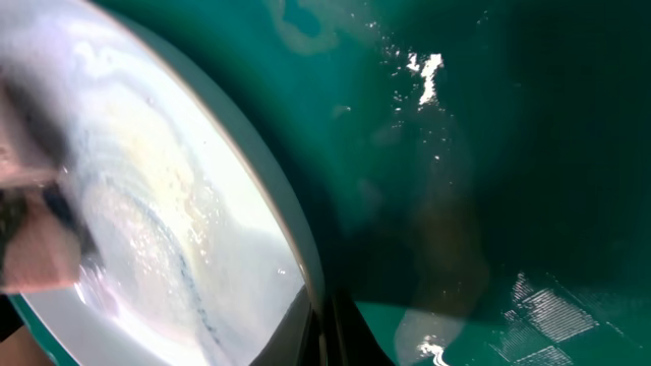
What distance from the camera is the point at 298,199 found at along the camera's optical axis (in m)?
0.097

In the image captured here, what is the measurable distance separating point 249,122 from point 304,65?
0.083 ft

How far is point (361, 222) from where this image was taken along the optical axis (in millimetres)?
88

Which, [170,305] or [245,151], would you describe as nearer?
[245,151]

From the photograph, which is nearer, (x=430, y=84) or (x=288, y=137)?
(x=430, y=84)

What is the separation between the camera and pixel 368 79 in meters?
0.074

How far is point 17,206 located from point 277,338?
157 millimetres

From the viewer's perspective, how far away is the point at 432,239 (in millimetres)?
81

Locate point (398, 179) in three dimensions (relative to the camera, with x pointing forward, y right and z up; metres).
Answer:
(0.079, 0.018, 0.001)

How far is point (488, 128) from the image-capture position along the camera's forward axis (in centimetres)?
6.7

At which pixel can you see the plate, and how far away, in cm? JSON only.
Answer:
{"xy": [153, 225], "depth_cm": 12.9}

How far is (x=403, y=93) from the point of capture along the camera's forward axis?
72mm

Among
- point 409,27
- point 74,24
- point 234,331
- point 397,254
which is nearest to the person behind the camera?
point 409,27

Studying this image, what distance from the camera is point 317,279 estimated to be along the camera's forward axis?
0.092 metres

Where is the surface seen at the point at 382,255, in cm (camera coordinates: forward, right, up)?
(8.9, 1.6, -2.0)

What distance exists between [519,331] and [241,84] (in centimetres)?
9.5

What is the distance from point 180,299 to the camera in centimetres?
13.8

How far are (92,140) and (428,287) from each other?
0.132 m

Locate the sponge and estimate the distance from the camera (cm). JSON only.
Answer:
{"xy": [35, 255], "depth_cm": 15.4}
